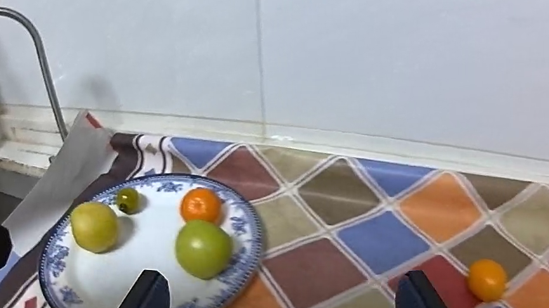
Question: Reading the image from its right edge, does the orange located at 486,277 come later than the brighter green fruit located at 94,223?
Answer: no

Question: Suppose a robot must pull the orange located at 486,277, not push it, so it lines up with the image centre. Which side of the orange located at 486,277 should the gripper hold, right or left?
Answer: left

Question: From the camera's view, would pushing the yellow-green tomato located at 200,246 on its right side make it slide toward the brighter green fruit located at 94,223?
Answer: yes

